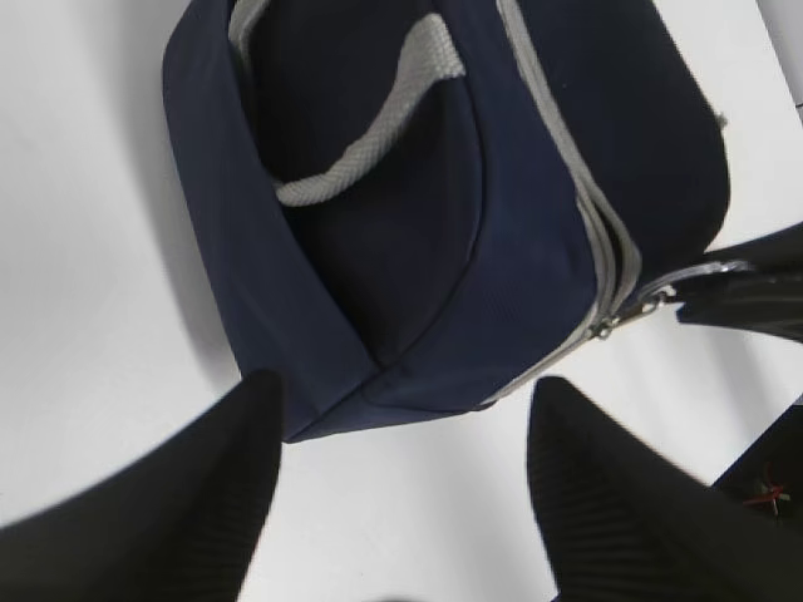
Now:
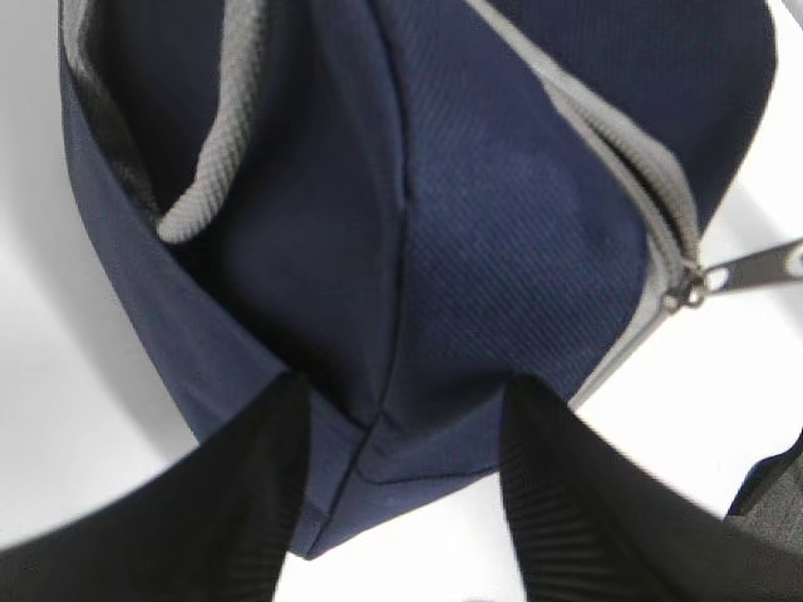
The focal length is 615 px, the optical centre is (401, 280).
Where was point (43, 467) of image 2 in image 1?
[91, 312]
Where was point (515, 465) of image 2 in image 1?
on the gripper
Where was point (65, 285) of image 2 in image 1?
[149, 175]
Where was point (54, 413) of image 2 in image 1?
[111, 273]
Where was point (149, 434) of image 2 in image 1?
[180, 314]
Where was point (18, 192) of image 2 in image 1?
[133, 90]
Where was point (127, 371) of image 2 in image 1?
[177, 259]
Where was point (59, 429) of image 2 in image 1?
[112, 287]
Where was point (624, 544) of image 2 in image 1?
on the gripper
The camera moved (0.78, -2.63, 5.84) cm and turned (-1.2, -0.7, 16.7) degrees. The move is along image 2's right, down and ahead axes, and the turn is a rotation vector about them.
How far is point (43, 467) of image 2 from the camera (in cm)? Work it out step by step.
Match in image 1: (91, 312)
Lens distortion: small
With the camera's turn undone = (91, 312) rotated by (1.2, 0.7, -16.7) degrees = (121, 385)
Disparity in y = 385 − 467 = -82 px
Pixels from centre = 385 − 280 = 105 px
Depth = (focal length × move down − pixels from centre × move ahead) / disparity = (615 × (-2.63) − 105 × 5.84) / (-82) = (-1617.45 − 613.2) / (-82) = -2230.65 / (-82) = 27.2 cm
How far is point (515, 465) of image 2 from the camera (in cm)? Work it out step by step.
Match in image 1: it moves with the camera, so can't triangulate
Estimated depth ≈ 10.5 cm
